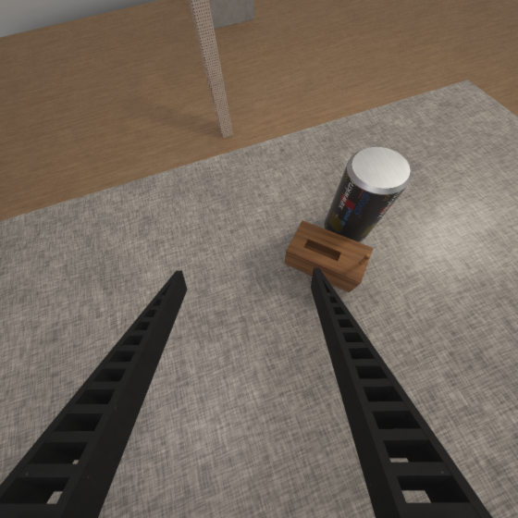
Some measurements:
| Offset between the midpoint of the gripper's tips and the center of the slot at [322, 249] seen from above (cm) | 11.2 |
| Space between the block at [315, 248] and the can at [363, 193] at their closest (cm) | 1.1 |
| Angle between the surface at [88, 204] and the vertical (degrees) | 90 |
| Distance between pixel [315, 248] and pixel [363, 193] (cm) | 9.4 |
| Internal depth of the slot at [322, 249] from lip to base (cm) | 1.7 |
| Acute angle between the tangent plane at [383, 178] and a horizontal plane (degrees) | 0 |
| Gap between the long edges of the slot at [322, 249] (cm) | 1.4 |
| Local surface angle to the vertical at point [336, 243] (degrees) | 89 |
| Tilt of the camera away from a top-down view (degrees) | 24 |
